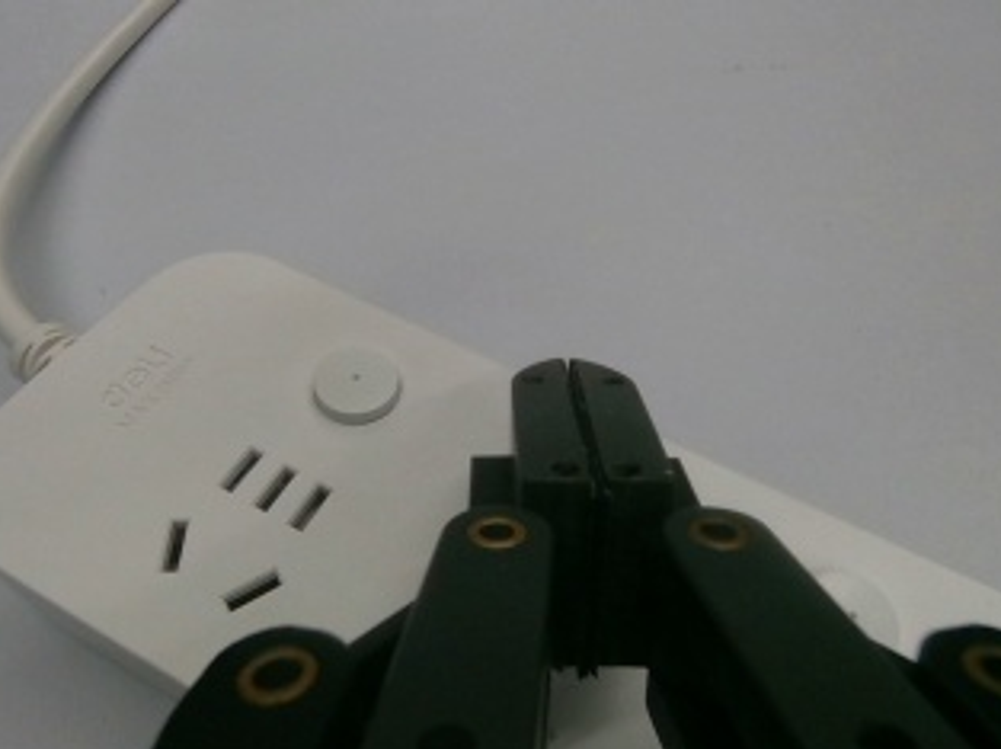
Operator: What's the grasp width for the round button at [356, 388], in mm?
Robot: 14 mm.
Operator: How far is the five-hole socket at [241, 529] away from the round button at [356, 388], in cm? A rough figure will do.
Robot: 3 cm.
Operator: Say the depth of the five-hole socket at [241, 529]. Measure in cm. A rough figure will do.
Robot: 10 cm.
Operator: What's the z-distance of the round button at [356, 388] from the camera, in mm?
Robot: 115 mm.
